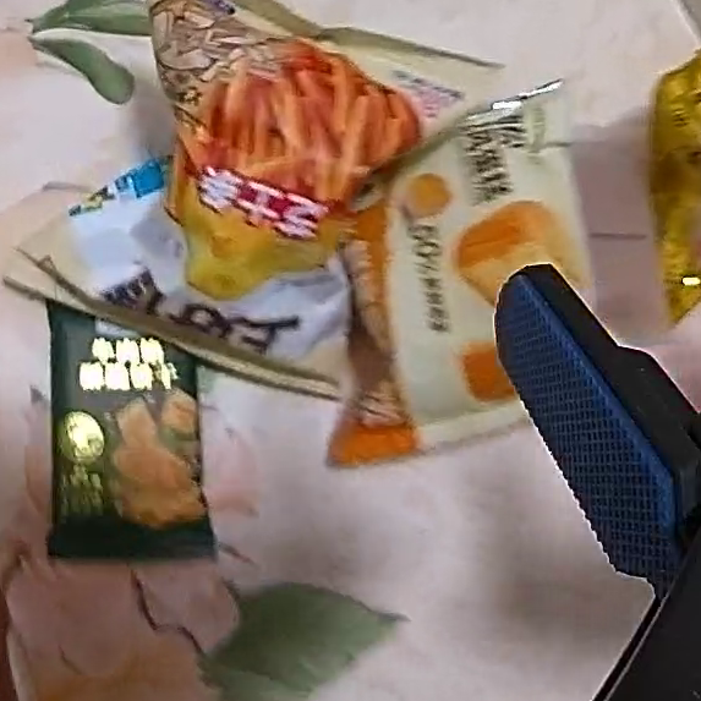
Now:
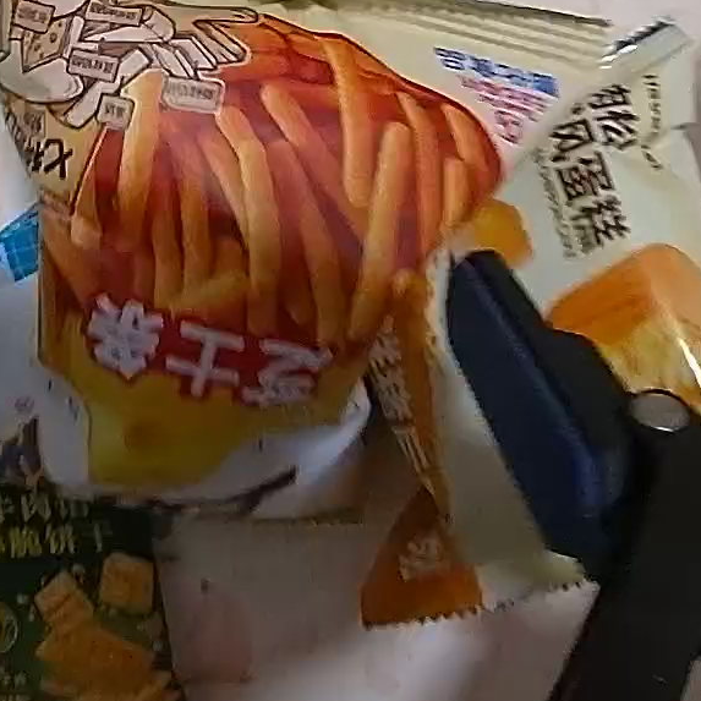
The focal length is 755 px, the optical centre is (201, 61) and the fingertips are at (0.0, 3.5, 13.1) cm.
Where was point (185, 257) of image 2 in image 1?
[254, 148]
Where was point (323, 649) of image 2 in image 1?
[308, 493]
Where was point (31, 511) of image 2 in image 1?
[123, 356]
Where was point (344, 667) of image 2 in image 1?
[322, 512]
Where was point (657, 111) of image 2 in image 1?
[541, 130]
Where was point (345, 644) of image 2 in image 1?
[324, 491]
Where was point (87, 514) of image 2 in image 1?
[162, 359]
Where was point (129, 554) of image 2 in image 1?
[186, 393]
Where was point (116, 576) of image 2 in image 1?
[175, 407]
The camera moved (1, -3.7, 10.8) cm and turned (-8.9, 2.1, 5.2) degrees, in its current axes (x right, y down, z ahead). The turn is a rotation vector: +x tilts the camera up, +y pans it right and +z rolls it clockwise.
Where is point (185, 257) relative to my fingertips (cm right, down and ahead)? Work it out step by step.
In image 1: (254, 148)
Lens distortion: small
With the camera's turn undone = (254, 148) rotated by (8.9, -2.1, -5.2) degrees = (228, 27)
Parallax in y = 27 − 257 = -230 px
Pixels from centre = 27 − 61 = -34 px
Depth = (focal length × move down − pixels from centre × move ahead) ÷ parallax = (755 × (-3.7) − (-34) × 10.8) ÷ (-230) = (-2793.5 − (-367.2)) ÷ (-230) = -2426.3 ÷ (-230) = 10.5 cm
Right of the camera = (x − centre x) × depth ÷ focal length = (185 − 201) × 10.5 ÷ 755 = -0.2 cm
Down from the camera = (y − centre y) × depth ÷ focal length = (257 − 61) × 10.5 ÷ 755 = 2.7 cm
Offset = (right, down, depth) − fingertips = (-0.2, 2.7, 10.5) − (0.0, 3.5, 13.1) = (-0.2, -0.8, -2.6) cm
Between the fingers? maybe
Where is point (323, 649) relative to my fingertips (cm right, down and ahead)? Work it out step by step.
In image 1: (308, 493)
Lens distortion: too large to triangulate
Depth by eye ≈ 14.5 cm
Right of the camera ≈ 3.1 cm
Down from the camera ≈ 14.8 cm
Offset = (right, down, depth) − fingertips = (3.1, 14.8, 14.5) − (0.0, 3.5, 13.1) = (3.1, 11.3, 1.4) cm
Between the fingers? no
